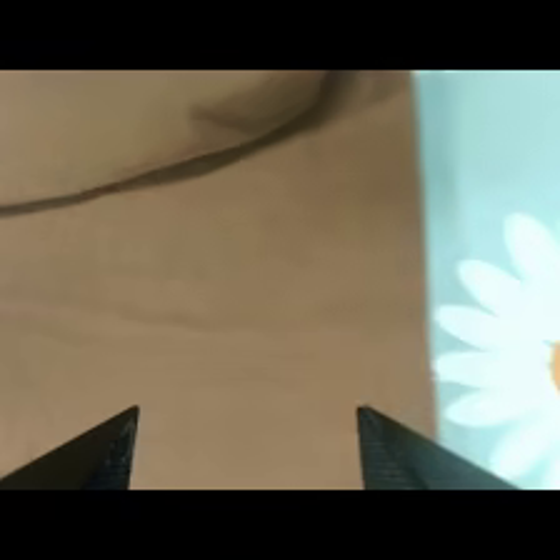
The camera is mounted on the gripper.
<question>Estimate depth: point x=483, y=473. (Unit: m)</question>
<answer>approximately 0.141 meters</answer>
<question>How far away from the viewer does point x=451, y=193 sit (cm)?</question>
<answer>approximately 21.2 centimeters</answer>
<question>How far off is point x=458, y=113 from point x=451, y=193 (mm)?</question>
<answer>approximately 28 millimeters</answer>
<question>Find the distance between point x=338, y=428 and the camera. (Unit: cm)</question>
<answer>approximately 27.5 centimeters</answer>
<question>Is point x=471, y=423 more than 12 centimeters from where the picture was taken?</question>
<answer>yes</answer>
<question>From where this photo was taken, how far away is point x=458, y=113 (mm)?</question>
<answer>approximately 202 millimeters</answer>
